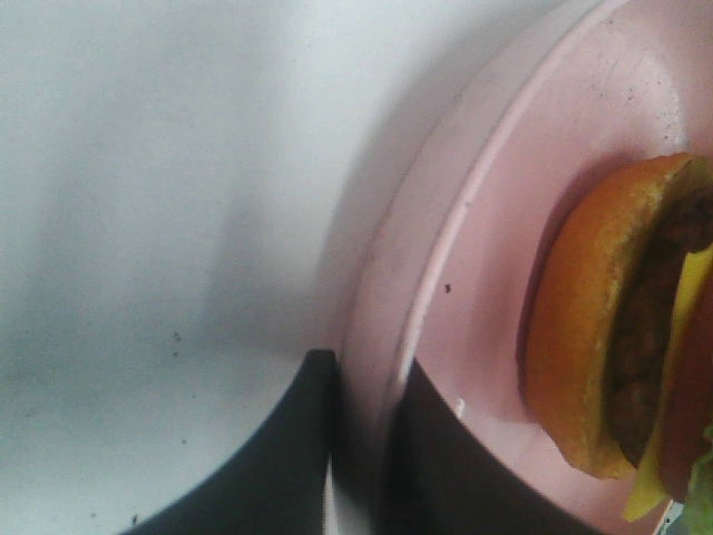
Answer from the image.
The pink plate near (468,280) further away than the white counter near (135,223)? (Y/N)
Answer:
Y.
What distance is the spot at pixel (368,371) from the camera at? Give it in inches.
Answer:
3.8
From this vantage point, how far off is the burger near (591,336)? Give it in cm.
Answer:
14.1
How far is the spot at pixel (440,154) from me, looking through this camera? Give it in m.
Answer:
0.101
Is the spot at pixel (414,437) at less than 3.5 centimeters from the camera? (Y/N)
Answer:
N.
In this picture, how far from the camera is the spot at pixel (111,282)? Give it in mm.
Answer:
97
